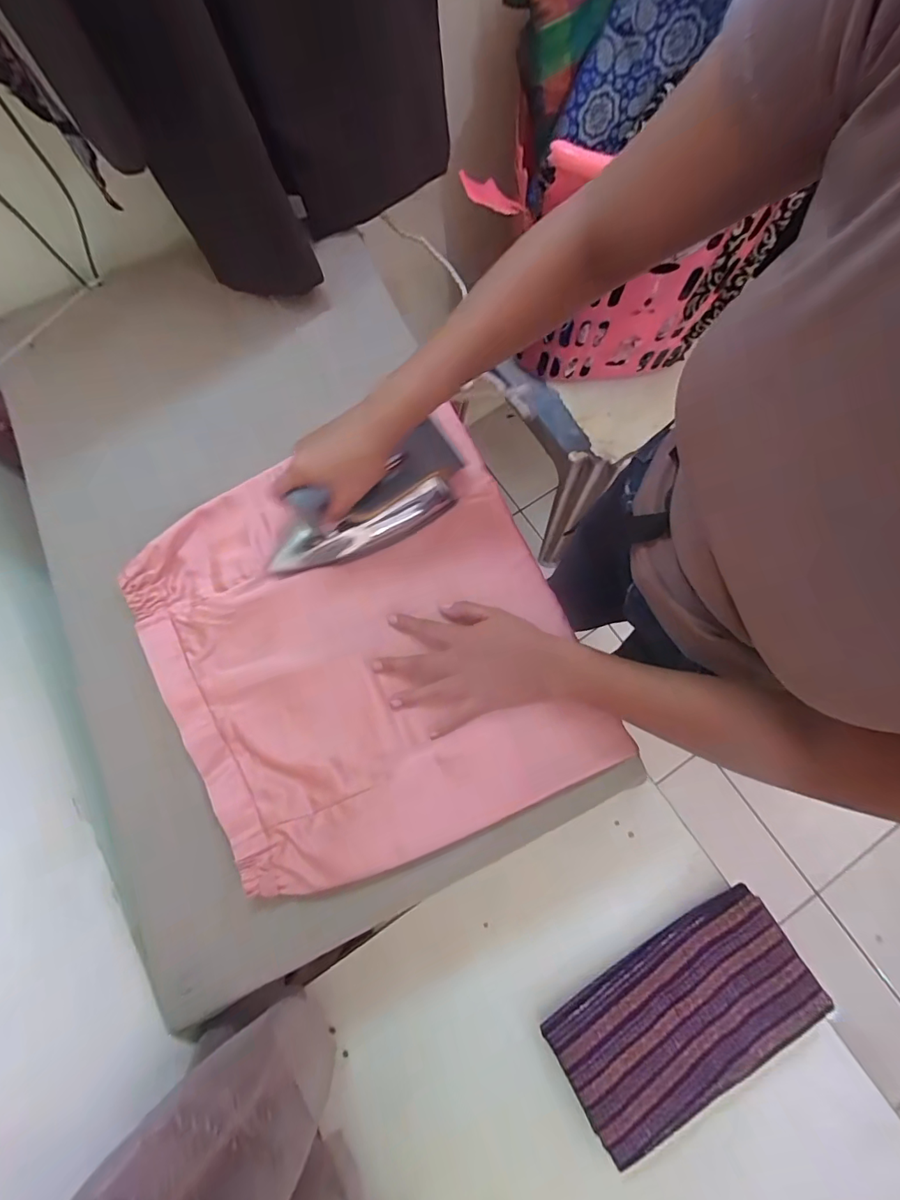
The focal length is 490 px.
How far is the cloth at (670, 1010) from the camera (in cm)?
51.1
